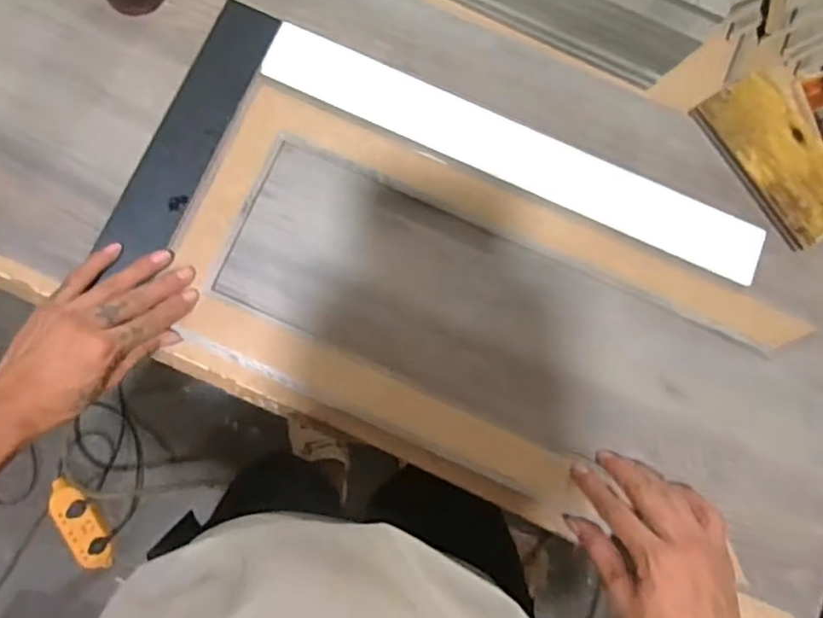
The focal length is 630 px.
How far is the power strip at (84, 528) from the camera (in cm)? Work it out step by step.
Edge pixels: (54, 479), (106, 569)
Real span: about 20.5 cm
Apparent span = sqrt((106 - 54)^2 + (569 - 479)^2) = 104 px
Distance = focal length * real span / apparent span = 630 * 20.5 / 104 = 124.2 cm
